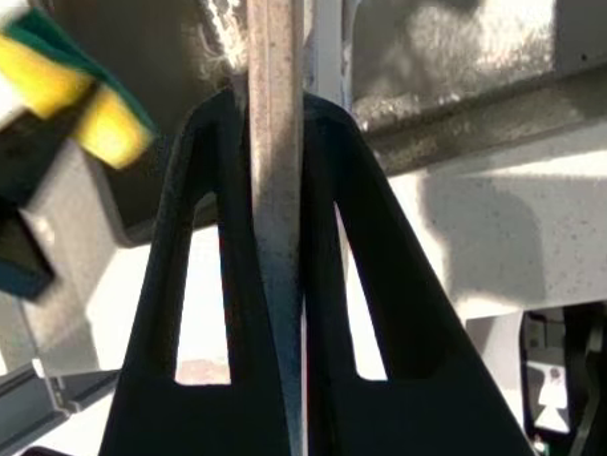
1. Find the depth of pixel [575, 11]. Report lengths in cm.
65.2 cm
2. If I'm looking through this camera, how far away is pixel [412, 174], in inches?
24.1 in
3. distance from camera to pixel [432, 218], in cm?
59.7 cm
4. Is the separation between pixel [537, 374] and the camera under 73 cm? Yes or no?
No
